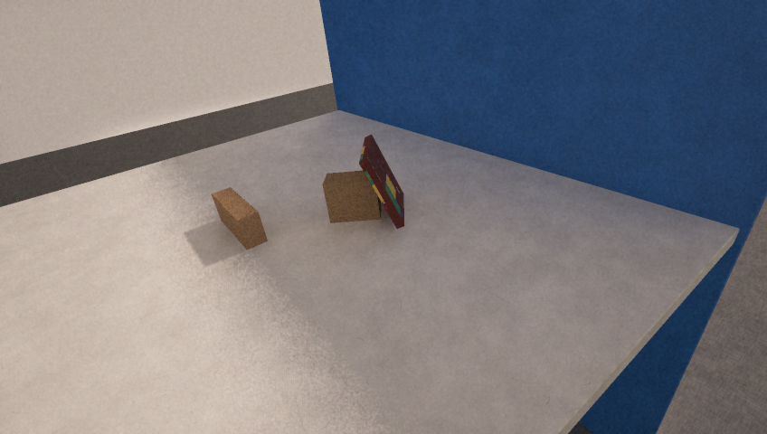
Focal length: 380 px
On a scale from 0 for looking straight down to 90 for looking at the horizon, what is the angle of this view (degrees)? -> 59
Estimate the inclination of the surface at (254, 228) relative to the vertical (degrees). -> 0
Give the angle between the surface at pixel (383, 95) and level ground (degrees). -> 90
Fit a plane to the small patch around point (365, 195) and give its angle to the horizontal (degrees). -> 90
